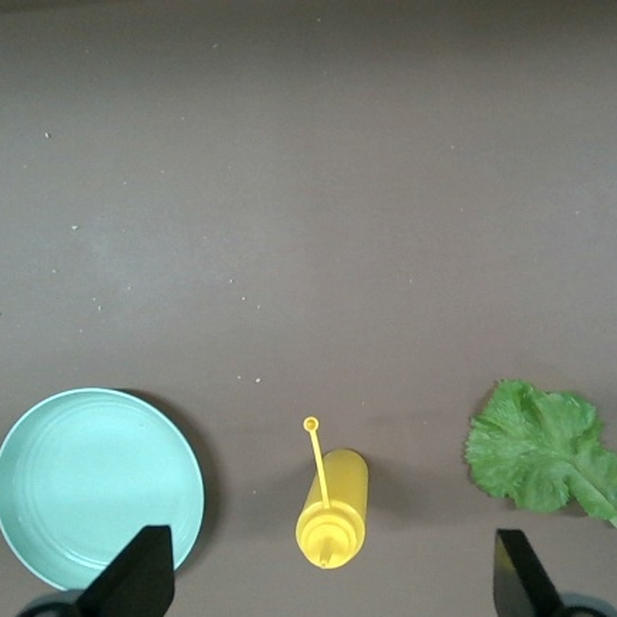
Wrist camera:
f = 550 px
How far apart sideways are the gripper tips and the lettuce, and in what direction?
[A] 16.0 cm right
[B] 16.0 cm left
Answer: A
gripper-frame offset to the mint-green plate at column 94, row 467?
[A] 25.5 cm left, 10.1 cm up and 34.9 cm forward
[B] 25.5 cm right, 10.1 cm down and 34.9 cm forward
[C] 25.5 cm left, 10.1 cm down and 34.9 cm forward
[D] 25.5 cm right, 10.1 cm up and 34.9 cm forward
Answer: C
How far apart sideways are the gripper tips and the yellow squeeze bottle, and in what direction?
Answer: 1.6 cm left
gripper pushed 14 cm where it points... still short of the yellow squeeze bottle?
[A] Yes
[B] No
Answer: A
